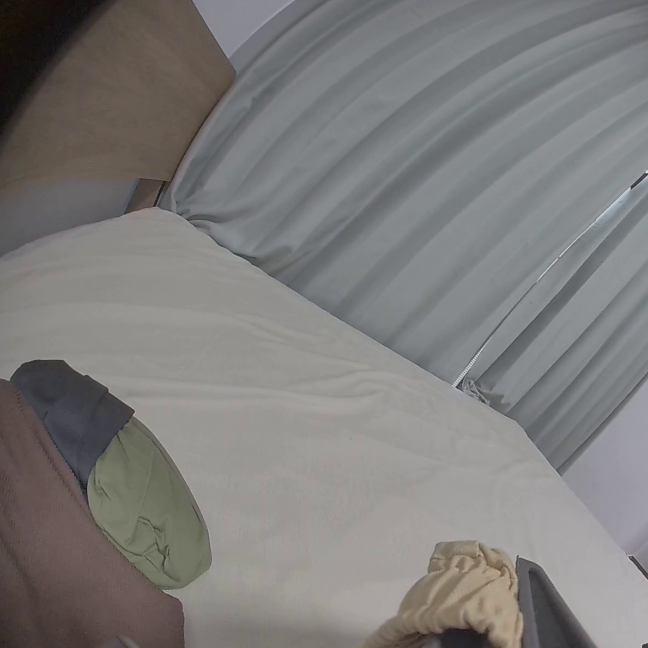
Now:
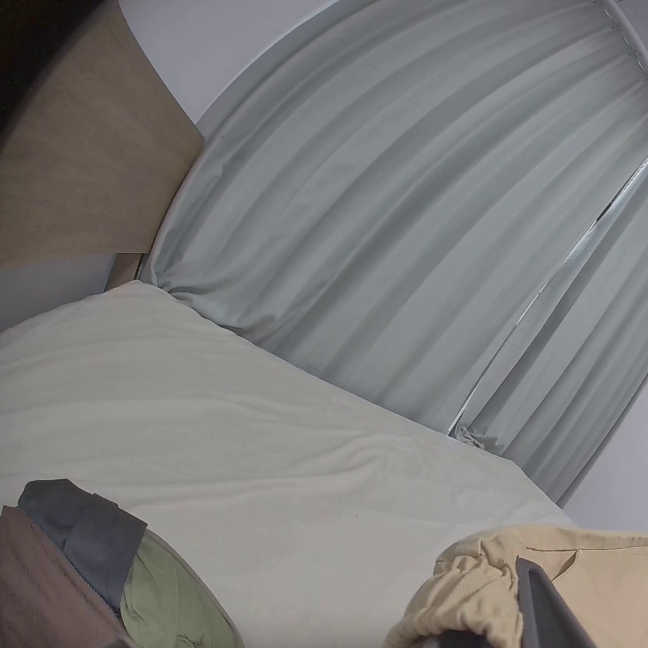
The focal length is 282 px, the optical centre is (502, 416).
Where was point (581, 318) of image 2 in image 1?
[603, 284]
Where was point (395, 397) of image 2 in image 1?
[405, 342]
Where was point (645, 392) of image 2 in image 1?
out of view
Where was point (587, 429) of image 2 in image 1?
[595, 400]
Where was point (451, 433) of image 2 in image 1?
[458, 385]
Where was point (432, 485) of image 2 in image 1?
[432, 426]
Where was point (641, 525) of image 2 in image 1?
[636, 504]
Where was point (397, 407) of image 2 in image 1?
[406, 352]
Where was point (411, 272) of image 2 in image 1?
[434, 215]
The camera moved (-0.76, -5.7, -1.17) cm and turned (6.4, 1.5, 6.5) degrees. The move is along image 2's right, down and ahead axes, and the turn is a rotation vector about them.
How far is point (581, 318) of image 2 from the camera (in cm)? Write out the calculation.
Match in image 1: (603, 284)
Lens distortion: too large to triangulate
Depth by eye ≈ 149.3 cm
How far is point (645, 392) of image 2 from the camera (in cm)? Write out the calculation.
Match in image 1: out of view, so can't triangulate
Depth by eye ≈ 221.0 cm
